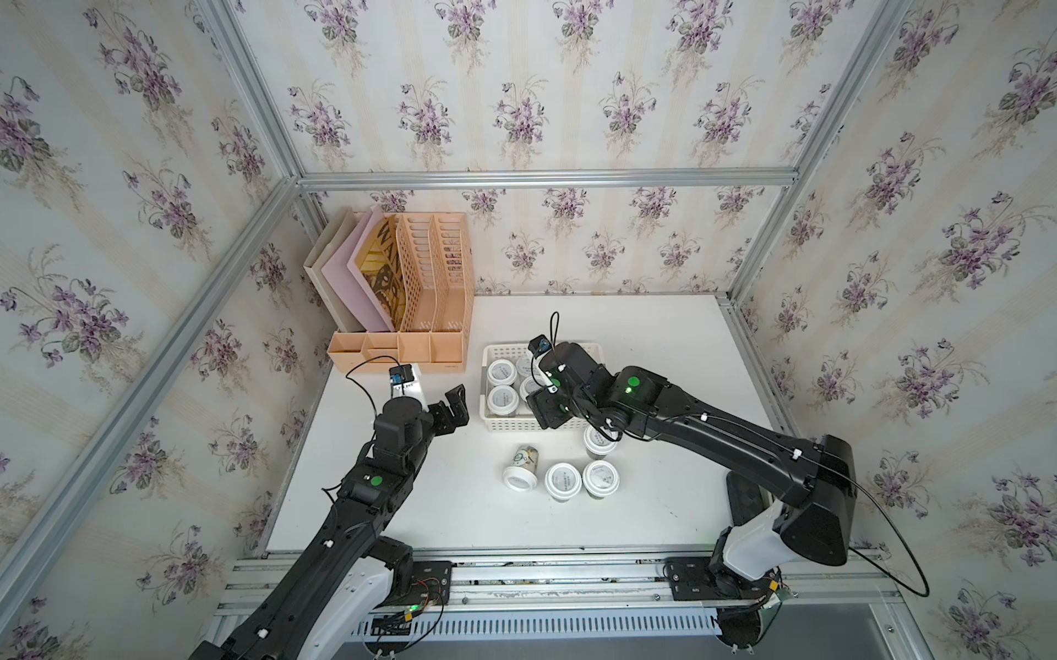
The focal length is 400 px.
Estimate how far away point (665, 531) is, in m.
0.837
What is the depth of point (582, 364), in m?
0.556
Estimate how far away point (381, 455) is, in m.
0.590
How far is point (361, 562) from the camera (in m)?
0.629
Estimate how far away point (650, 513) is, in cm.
83.6
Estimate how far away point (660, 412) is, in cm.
49.4
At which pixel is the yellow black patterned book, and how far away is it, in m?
(389, 292), 1.033 m
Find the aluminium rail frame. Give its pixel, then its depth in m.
(511, 597), 0.735 m
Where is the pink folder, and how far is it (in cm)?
(355, 294), 93.6 cm
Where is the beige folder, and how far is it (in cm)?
(341, 312), 96.3 cm
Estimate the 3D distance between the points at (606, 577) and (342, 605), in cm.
46.4
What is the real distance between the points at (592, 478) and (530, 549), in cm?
18.6
